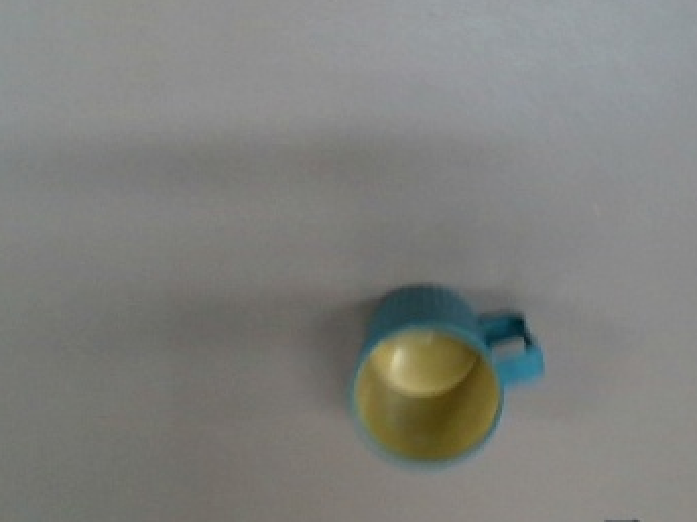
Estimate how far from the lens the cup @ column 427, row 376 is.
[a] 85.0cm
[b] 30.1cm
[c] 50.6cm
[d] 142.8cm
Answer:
[c]
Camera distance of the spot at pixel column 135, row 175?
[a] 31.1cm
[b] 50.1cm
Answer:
[b]
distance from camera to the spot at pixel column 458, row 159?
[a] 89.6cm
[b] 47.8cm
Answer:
[b]
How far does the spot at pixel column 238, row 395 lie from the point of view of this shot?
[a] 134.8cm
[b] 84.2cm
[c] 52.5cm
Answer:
[c]
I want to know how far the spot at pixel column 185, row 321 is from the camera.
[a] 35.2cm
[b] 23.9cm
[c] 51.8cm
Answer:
[c]
